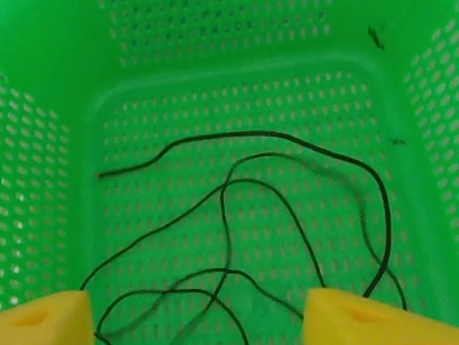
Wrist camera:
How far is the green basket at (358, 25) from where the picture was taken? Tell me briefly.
Close to 30.7 centimetres.
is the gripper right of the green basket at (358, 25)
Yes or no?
No.
